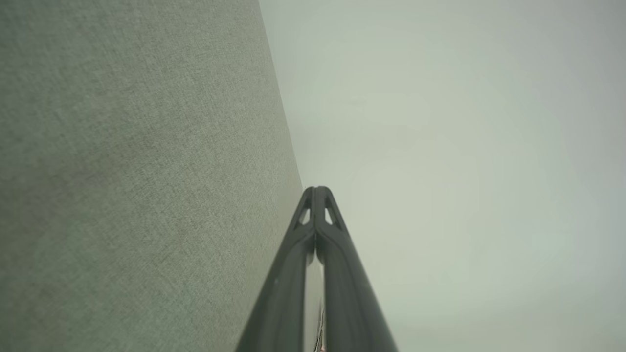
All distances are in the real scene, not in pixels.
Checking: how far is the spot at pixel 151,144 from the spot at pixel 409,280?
Roughly 91.6cm
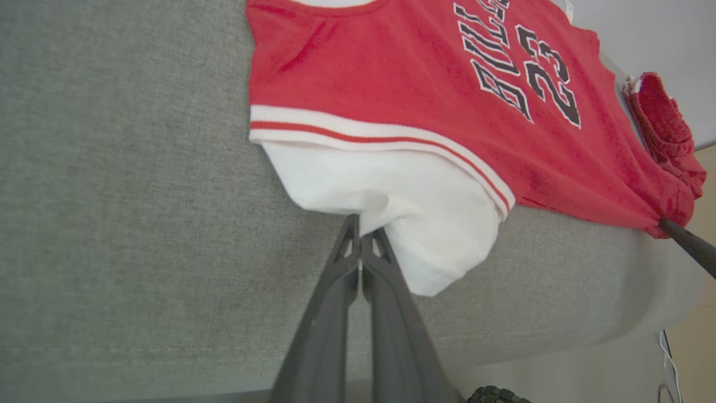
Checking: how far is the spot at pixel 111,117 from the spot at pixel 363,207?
Roughly 9.8cm
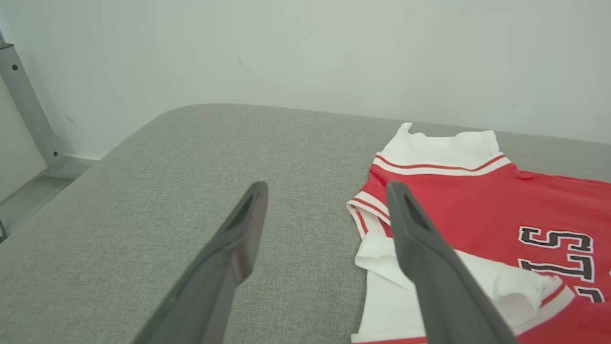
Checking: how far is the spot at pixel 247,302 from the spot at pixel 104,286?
Roughly 10.5cm
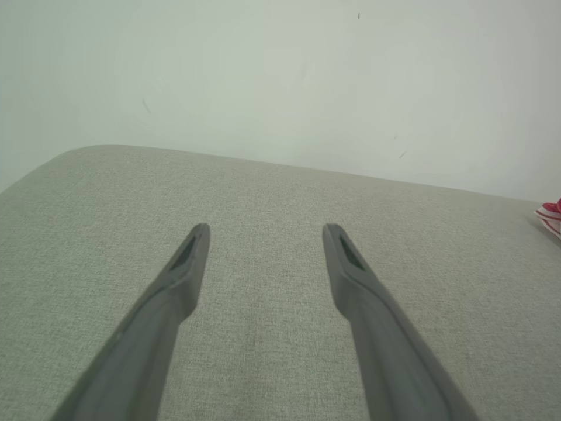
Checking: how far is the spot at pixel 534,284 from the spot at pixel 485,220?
Roughly 12.7cm
